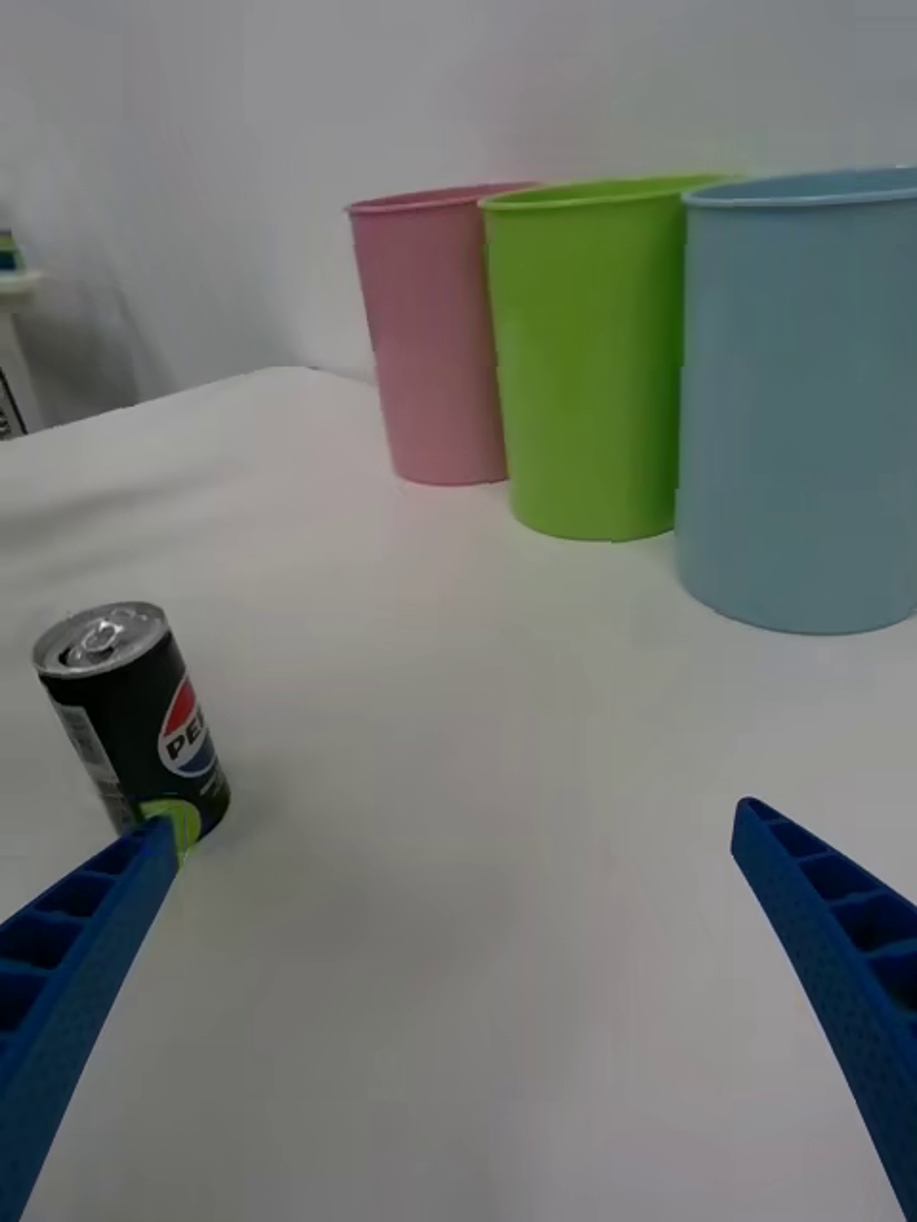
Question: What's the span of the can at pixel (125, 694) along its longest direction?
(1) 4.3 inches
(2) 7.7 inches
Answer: (1)

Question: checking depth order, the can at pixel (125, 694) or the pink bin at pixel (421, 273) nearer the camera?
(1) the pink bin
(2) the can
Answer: (2)

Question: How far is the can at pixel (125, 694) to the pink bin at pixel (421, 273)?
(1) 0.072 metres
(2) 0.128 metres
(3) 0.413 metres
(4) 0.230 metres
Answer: (3)

